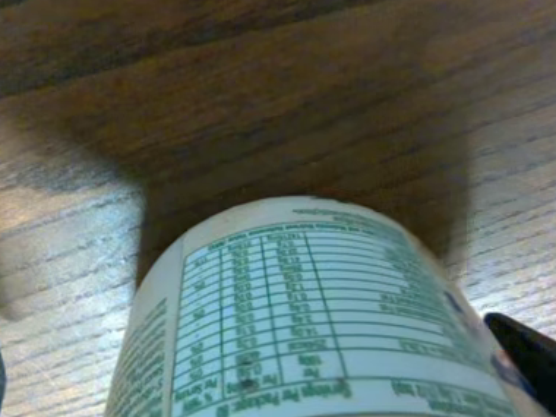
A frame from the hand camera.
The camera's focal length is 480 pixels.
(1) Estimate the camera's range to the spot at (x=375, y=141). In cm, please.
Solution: Approximately 8.9 cm.
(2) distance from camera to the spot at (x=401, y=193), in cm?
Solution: Its depth is about 9.6 cm.
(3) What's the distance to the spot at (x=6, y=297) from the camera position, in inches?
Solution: About 3.8 in from the camera.
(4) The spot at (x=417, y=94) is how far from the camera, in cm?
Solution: That's 8.6 cm.
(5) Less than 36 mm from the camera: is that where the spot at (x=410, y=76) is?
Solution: no
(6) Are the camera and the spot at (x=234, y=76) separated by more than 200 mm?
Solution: no
